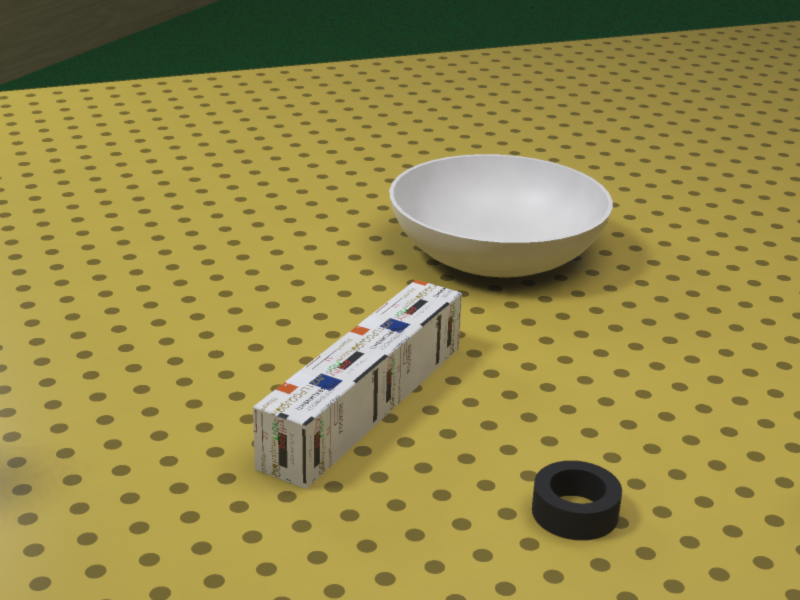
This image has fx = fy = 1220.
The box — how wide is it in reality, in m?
0.06 metres
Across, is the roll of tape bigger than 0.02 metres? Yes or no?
Yes
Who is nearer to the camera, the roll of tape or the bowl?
The roll of tape
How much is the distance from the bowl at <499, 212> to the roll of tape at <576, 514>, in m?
0.42 metres
